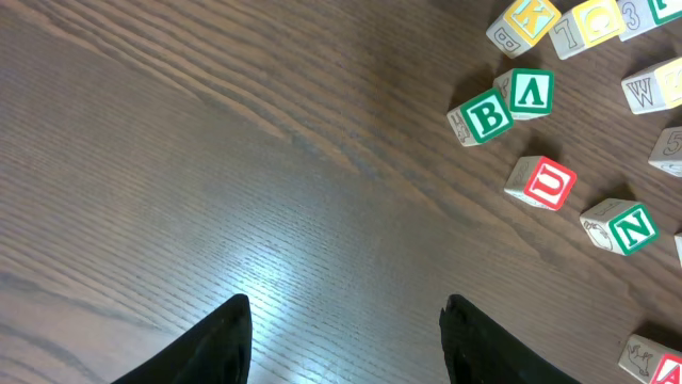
sensor-to-point (140, 123) distance	0.268 m
estimated depth of point (594, 25)	0.235 m
direct distance point (140, 123)–point (301, 197)	0.138 m
camera range to point (301, 197)	0.273 m
farther of point (522, 273) and point (577, 34)	Point (522, 273)
